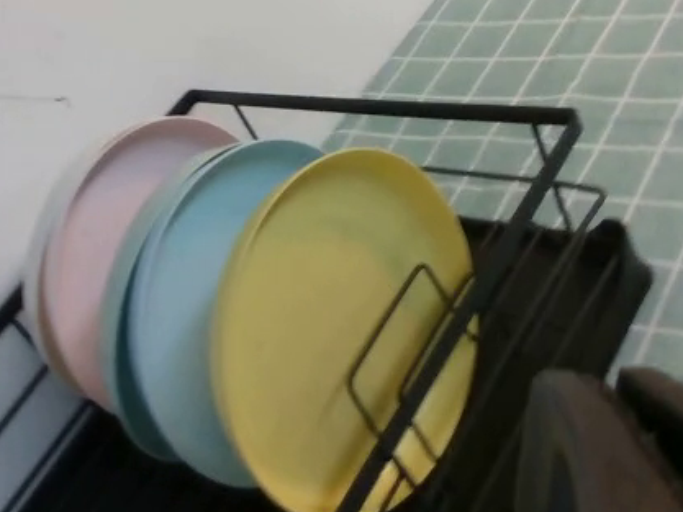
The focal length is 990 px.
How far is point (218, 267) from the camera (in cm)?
51.3
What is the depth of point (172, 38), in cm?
68.1
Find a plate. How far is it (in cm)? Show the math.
Position in the image: (187, 252)
Edge pixels: (177, 456), (242, 145)
Apparent size = sqrt((242 - 177)^2 + (456 - 145)^2) = 318 px
Physical size: about 15.9 cm
Depth = focal length * physical size / apparent size = 990 * 15.9 / 318 = 49.5 cm
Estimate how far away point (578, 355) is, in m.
0.537
